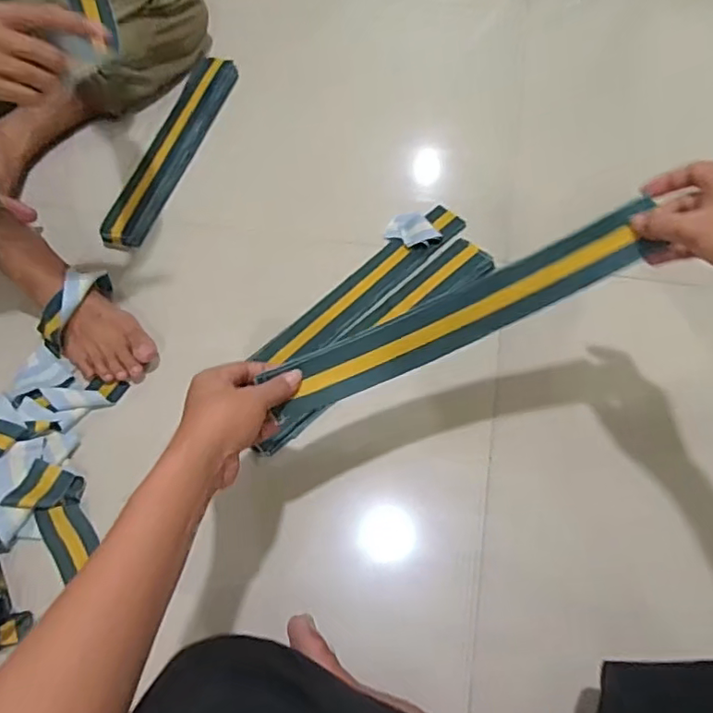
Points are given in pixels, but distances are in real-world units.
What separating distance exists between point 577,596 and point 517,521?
0.308 ft

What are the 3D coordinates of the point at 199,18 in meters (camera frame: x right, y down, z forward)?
(-0.268, -0.579, 0.993)

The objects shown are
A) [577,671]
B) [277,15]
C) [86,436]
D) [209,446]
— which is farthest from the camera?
[277,15]

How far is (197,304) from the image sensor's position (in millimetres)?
803

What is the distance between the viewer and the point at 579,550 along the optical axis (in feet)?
2.059

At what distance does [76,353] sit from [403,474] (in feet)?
1.420

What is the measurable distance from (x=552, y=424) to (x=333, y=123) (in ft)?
2.255

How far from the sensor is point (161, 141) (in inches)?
35.74

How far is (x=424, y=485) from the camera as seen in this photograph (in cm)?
65.4

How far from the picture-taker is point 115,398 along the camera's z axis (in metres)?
0.716

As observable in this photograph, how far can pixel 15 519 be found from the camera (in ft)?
2.073

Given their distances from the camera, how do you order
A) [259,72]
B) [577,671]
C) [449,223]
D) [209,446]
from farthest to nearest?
[259,72] > [449,223] > [577,671] > [209,446]

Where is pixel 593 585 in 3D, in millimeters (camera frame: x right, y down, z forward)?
(250, 241, 612)

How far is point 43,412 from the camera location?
70.0 centimetres

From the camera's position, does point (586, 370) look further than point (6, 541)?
Yes

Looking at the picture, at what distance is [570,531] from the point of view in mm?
636

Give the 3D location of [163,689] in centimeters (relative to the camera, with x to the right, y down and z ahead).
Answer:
(-12.9, 22.3, 38.9)

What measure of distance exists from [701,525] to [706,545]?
0.071 feet

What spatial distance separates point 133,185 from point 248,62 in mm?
523

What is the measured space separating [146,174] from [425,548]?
67.1cm

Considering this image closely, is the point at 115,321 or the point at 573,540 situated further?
the point at 115,321

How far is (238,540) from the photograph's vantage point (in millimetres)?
619

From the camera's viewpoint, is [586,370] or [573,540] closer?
[573,540]
